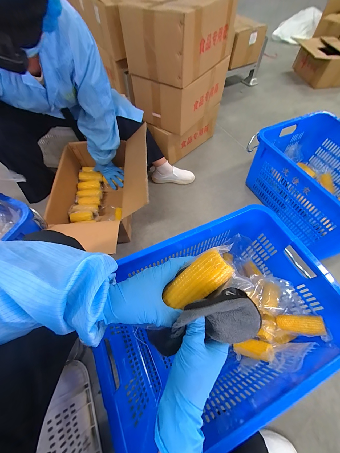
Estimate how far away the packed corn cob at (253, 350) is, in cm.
55.8
